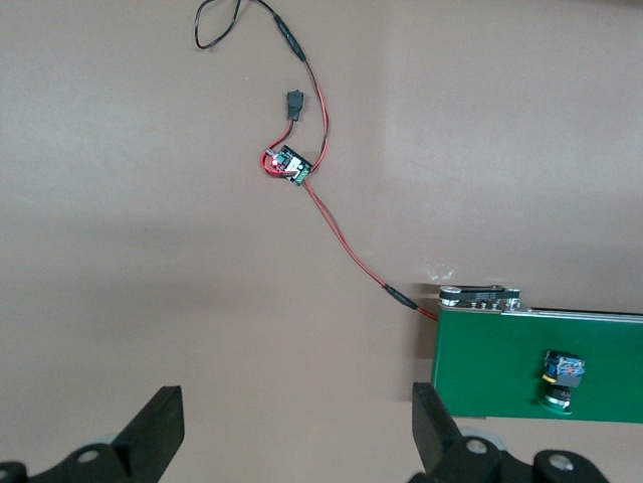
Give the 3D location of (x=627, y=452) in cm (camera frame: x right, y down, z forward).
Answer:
(49.3, 33.6, 63.1)

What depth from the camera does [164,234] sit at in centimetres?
55.2

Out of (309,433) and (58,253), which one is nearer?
(58,253)

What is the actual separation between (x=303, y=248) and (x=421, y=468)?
1.329ft

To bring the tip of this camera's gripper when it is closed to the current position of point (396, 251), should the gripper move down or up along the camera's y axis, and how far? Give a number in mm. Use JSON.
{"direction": "up", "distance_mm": 55}

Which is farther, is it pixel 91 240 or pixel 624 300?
pixel 624 300

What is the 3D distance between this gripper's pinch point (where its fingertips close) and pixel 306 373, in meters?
0.447

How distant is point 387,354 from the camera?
0.591 m

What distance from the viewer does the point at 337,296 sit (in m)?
0.575

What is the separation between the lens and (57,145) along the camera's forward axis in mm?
529

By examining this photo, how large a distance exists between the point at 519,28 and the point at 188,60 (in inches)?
17.78

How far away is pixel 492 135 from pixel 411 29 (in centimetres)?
18.3

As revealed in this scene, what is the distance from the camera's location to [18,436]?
0.589 metres

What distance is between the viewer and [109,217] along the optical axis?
0.546 meters

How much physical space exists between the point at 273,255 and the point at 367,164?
18.5 centimetres

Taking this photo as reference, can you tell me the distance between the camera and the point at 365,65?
20.76 inches

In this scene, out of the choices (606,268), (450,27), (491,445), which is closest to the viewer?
(491,445)

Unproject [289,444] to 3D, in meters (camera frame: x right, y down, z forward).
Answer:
(-0.055, 0.311, 0.608)

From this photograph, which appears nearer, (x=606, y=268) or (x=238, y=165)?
(x=238, y=165)

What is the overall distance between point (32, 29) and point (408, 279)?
607mm

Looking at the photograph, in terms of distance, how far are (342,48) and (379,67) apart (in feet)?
0.185

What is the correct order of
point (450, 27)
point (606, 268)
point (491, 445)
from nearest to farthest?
1. point (491, 445)
2. point (450, 27)
3. point (606, 268)

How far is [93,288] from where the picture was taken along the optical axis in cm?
56.0

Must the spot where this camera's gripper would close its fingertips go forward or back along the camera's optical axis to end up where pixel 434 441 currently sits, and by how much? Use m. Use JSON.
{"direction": "back", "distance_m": 0.045}

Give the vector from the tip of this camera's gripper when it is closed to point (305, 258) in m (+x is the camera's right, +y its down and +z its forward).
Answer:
(-0.017, -0.045, 0.401)

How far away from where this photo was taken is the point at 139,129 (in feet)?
1.738

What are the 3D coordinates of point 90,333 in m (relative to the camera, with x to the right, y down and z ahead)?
(-0.345, 0.129, 0.570)
